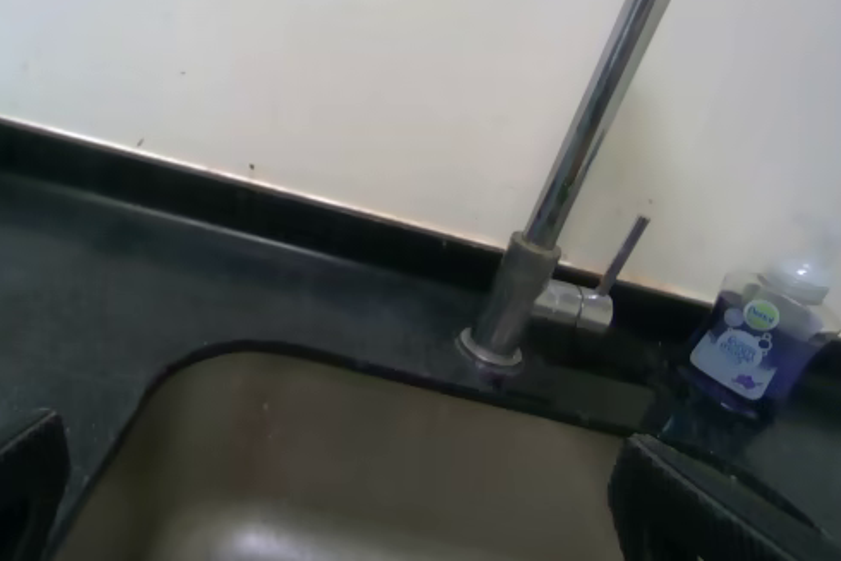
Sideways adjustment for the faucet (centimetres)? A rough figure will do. 12 cm right or so.
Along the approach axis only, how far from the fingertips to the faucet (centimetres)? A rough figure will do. 26 cm more.
